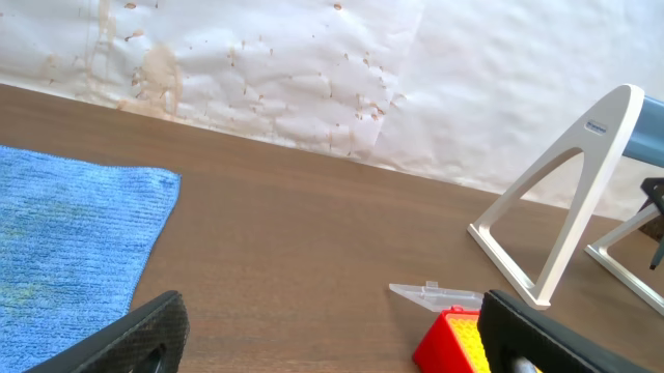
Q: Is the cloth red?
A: No, the cloth is blue.
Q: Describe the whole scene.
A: A brown table stands against a stained, wrinkled white covering, with a blue cloth lying on its left side. On the right is a white stand with a blue bar, and in front of it is a red box with a yellow top and a clear lid. Two dark gripper fingers reach in from the bottom of the view.
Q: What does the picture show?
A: A brown tabletop with a blue cloth on the left, a red and yellow box with a clear lid near the bottom, and a white frame-like stand on the right.
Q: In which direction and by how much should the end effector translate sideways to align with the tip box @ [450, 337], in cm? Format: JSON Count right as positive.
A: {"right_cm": 9.8}
